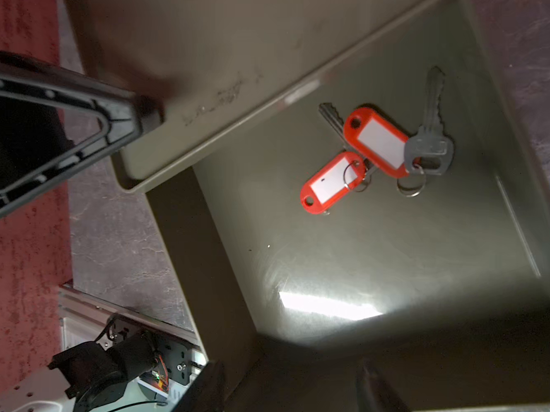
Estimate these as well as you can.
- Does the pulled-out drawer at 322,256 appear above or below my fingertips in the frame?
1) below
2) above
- 2
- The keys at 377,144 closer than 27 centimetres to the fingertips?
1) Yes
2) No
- 1
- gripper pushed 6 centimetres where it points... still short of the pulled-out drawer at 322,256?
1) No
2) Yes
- 2
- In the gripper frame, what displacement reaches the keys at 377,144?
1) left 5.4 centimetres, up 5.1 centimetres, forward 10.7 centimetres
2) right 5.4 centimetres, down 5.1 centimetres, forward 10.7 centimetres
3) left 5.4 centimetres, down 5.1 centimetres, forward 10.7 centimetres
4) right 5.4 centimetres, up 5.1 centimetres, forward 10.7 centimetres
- 4
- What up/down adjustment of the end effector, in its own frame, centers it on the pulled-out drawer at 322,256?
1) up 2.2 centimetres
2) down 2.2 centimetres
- 2
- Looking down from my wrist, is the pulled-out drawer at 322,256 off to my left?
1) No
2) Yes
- 1
